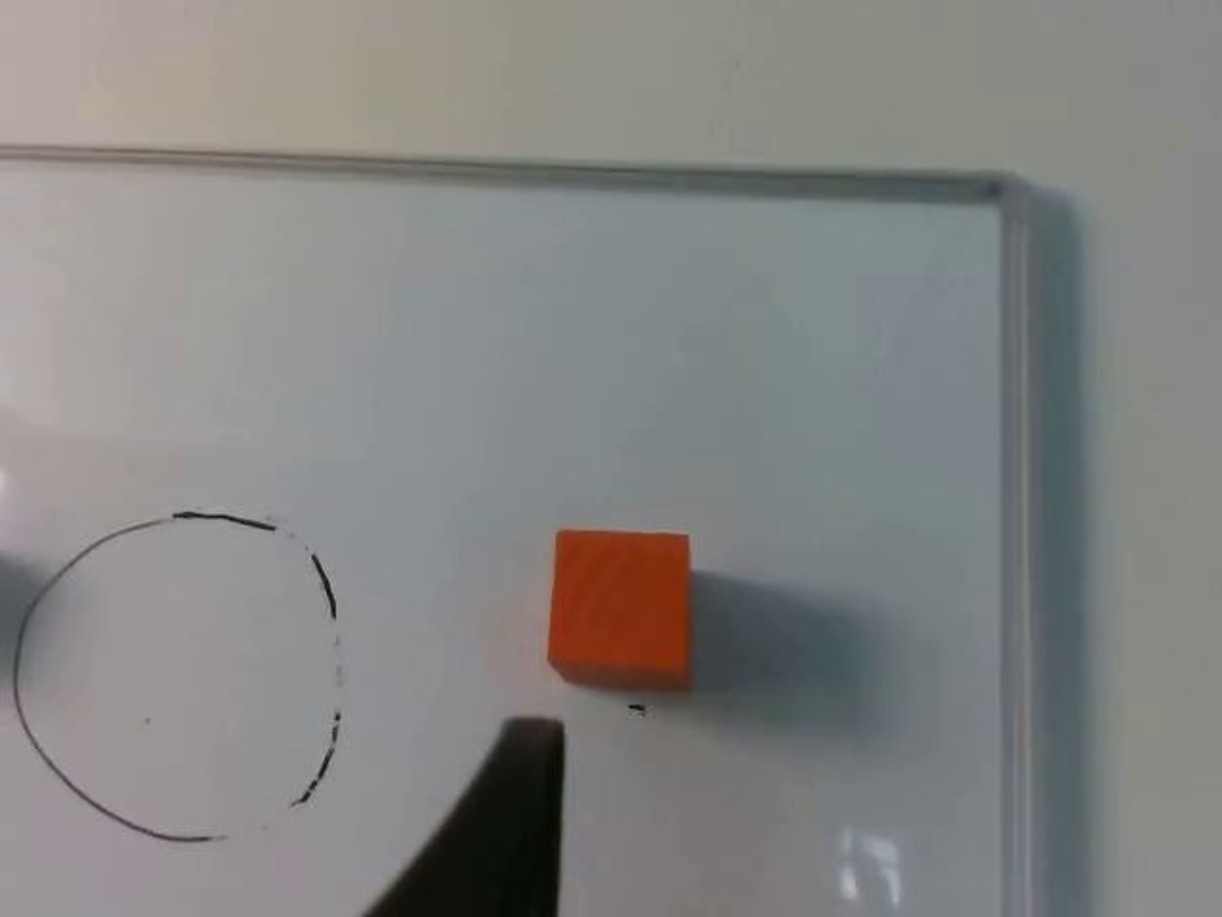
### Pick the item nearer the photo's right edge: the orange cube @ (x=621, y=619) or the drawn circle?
the orange cube

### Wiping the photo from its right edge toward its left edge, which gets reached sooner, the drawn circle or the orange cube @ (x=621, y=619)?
the orange cube

